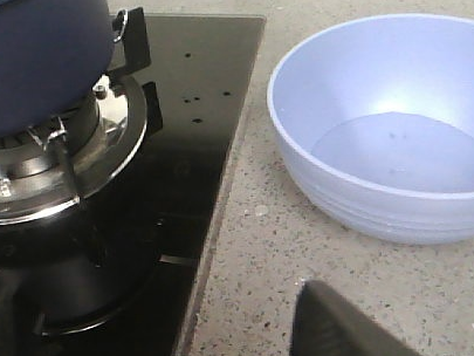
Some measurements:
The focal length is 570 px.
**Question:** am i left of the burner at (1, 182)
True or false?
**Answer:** false

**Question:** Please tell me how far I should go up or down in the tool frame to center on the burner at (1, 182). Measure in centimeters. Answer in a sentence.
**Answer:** The gripper should go 6.7 cm down.

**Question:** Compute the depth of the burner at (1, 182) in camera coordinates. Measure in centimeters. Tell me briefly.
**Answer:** Estimated at 37.3 cm.

